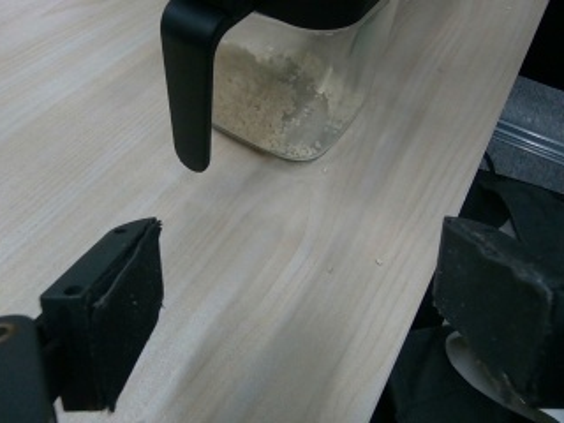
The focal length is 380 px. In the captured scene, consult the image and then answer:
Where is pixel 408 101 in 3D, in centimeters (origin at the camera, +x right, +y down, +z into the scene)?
(6.7, -5.9, 20.7)

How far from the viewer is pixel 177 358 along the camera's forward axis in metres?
0.126

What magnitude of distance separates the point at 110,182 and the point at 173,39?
0.078 meters

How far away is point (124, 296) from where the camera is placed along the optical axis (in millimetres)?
75

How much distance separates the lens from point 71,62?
20.6cm

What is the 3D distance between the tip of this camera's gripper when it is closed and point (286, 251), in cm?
3.9

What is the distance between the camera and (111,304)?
2.75 inches

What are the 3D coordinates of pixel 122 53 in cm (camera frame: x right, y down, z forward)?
(-9.1, -8.9, 21.3)

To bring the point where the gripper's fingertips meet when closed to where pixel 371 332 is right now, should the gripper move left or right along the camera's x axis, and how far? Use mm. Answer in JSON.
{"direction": "right", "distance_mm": 26}

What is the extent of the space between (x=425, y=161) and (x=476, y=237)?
0.105m

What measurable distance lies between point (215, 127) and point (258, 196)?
45 millimetres

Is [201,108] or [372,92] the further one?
[372,92]

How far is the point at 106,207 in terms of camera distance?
0.514 ft

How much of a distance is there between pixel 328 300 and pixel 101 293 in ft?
0.298

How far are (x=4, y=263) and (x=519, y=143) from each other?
1169mm

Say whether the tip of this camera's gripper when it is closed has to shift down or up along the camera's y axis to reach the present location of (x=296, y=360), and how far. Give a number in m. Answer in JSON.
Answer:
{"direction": "down", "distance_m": 0.043}

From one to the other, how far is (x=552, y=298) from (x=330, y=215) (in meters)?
0.103

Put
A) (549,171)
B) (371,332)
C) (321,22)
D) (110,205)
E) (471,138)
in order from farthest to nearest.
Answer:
(549,171) > (471,138) > (110,205) > (371,332) > (321,22)

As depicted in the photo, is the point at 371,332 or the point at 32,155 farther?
the point at 32,155

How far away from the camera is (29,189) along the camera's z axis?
0.519 ft

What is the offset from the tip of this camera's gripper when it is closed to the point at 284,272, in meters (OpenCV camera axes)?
(-0.005, 0.016, 0.033)

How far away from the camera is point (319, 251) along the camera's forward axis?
0.502 ft

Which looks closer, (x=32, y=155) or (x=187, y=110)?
(x=187, y=110)

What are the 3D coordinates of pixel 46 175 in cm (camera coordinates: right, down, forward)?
(-10.3, -1.6, 16.3)

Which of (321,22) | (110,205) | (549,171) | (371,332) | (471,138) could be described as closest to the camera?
(321,22)

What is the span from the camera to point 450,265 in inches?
3.60

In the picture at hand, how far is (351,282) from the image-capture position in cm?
14.7
